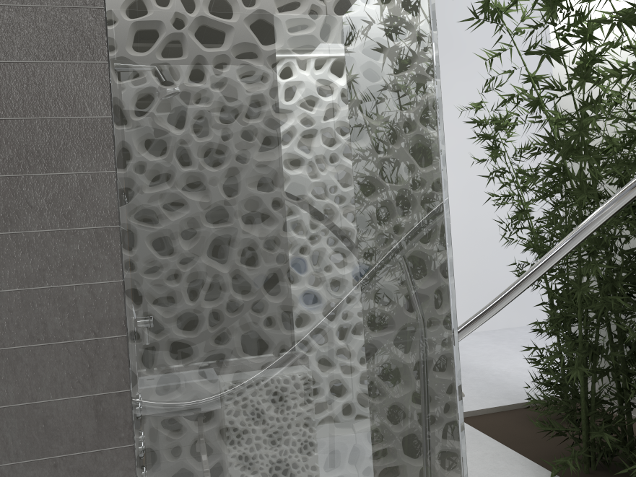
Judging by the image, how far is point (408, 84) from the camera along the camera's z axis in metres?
1.77

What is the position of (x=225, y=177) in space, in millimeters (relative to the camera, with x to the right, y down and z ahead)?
(-235, -157, 1634)

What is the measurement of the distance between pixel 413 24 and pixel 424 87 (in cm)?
18

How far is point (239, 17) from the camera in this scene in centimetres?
164

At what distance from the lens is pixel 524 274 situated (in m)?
2.80

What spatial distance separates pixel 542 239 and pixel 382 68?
3.55m

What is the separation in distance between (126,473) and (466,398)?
16.3 ft

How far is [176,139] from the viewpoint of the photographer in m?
1.60

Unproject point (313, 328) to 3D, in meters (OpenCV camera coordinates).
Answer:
(-0.01, 0.24, 1.69)

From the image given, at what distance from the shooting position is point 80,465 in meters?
1.54

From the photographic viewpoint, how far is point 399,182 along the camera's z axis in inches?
69.2

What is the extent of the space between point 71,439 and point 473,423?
4505mm

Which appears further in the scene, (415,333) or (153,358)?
(415,333)

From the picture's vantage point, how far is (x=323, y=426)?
1700 mm

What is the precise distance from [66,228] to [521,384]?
5763mm

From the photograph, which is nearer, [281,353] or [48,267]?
[48,267]

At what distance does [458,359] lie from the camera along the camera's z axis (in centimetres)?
180

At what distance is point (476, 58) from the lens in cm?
952

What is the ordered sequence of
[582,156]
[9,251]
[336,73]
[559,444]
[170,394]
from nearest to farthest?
[9,251]
[170,394]
[336,73]
[582,156]
[559,444]

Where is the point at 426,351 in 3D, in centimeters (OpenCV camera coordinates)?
(30, 31, 178)

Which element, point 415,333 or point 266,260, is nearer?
point 266,260

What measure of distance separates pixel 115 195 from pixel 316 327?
0.61 meters

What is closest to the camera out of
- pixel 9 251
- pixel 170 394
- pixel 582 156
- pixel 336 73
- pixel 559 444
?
pixel 9 251
